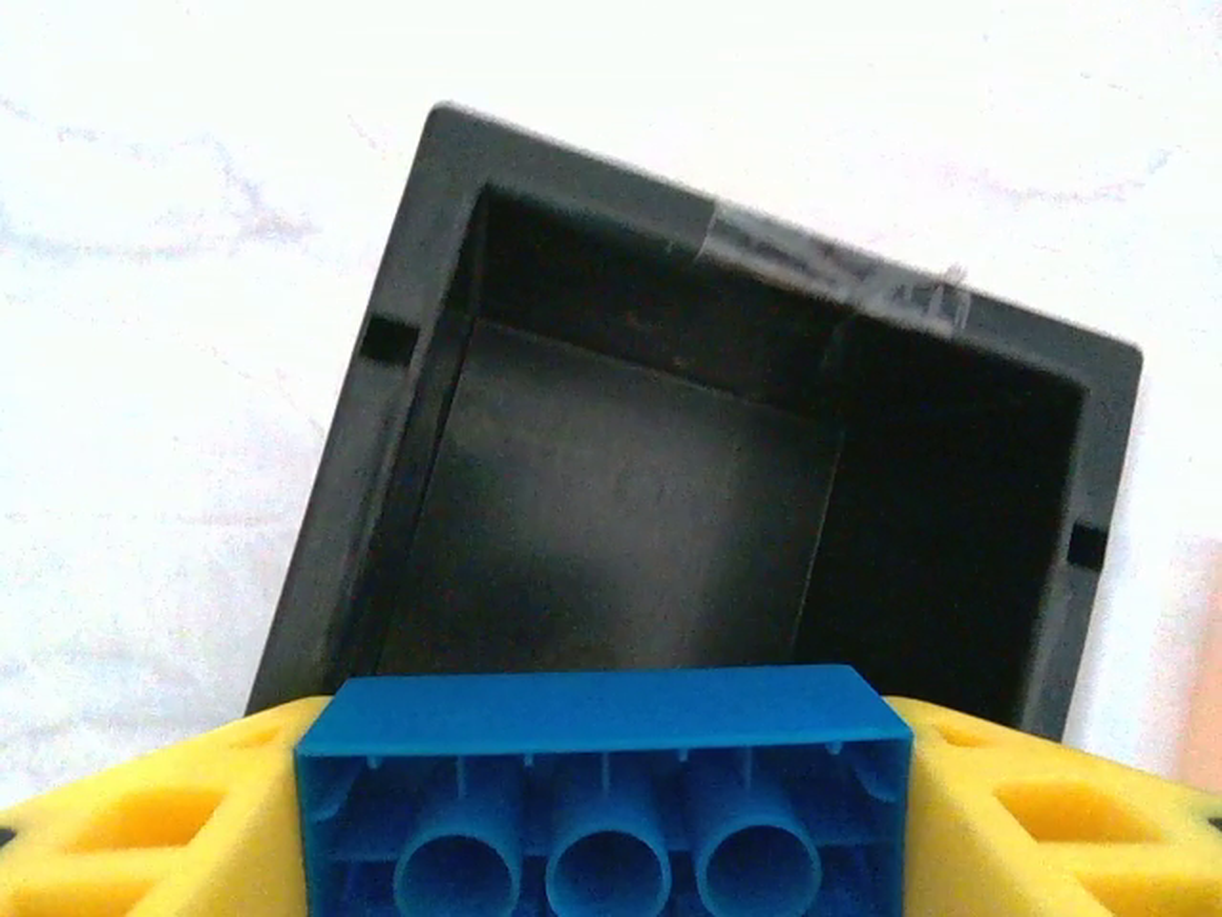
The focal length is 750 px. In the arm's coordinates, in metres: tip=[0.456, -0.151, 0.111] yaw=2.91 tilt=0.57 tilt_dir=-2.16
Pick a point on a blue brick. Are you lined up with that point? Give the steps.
Blue brick: at (602, 793)
Where the gripper would land: (606, 744)
Error right in the image ~ -0.004 m
Error up in the image ~ 0.001 m
Image right, in the arm's axes = (cos(yaw), sin(yaw)) = (cos(2.91), sin(2.91)) = (-0.973, 0.230)
Image up, in the arm's axes = (-sin(yaw), cos(yaw)) = (-0.230, -0.973)
Move = error right * image right + error up * image up = -0.004 * (-0.973, 0.230) + 0.001 * (-0.230, -0.973) = (0.004, -0.002) m
New position = tip + move = (0.456, -0.151) + (0.004, -0.002) = (0.460, -0.153) m
Distance to move = sqrt(0.004**2 + (-0.002)**2) = 0.004 m
Lined up (within 0.02 m)? 0.004 < 0.02, so yes
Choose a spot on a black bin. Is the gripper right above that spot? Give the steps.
Black bin: at (631, 478)
Where the gripper would land: (606, 744)
Error right in the image ~ 0.026 m
Error up in the image ~ 0.038 m
Image right, in the arm's axes = (cos(yaw), sin(yaw)) = (cos(2.91), sin(2.91)) = (-0.973, 0.230)
Image up, in the arm's axes = (-sin(yaw), cos(yaw)) = (-0.230, -0.973)
Move = error right * image right + error up * image up = 0.026 * (-0.973, 0.230) + 0.038 * (-0.230, -0.973) = (-0.034, -0.031) m
New position = tip + move = (0.456, -0.151) + (-0.034, -0.031) = (0.422, -0.182) m
Distance to move = sqrt((-0.034)**2 + (-0.031)**2) = 0.046 m
Lined up (within 0.02 m)? 0.046 >= 0.02, so no
